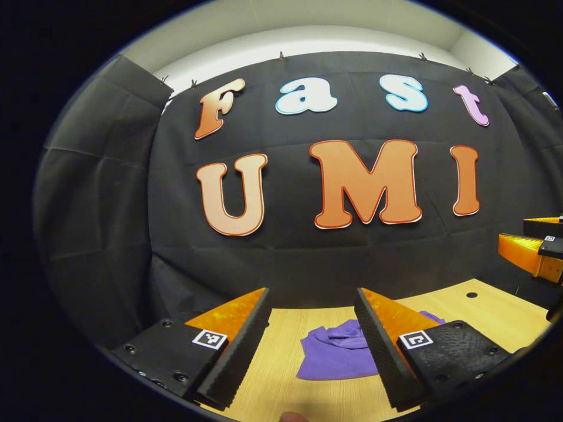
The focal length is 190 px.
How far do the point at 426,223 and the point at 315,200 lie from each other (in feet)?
1.26

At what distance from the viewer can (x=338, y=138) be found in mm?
541

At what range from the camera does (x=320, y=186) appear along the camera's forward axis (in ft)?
1.88

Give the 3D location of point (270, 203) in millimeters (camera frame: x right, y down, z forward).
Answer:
(-39, -28, 627)

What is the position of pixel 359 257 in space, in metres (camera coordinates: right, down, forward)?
(0.257, 0.179, 0.571)

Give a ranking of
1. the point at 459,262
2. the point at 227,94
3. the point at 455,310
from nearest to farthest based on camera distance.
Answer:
the point at 455,310 → the point at 459,262 → the point at 227,94

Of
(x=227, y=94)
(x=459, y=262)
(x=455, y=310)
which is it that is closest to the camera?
(x=455, y=310)

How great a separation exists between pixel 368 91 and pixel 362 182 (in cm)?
39.3

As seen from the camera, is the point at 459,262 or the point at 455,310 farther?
the point at 459,262

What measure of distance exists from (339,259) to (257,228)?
1.011 ft

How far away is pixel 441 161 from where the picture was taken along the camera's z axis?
0.42 meters

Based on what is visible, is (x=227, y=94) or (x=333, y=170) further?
(x=227, y=94)

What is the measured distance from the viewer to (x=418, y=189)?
464 millimetres

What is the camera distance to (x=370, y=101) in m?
0.48

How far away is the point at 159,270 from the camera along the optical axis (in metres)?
0.73

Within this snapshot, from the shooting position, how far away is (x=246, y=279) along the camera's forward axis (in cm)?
68.3

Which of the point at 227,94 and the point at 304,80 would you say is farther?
the point at 227,94

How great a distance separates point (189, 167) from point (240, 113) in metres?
0.33

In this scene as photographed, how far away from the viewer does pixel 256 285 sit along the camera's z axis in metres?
0.68

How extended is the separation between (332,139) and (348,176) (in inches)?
5.90

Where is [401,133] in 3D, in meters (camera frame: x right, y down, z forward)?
(0.366, -0.288, 0.456)

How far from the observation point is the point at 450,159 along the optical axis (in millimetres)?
409

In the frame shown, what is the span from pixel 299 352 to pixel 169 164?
0.97m
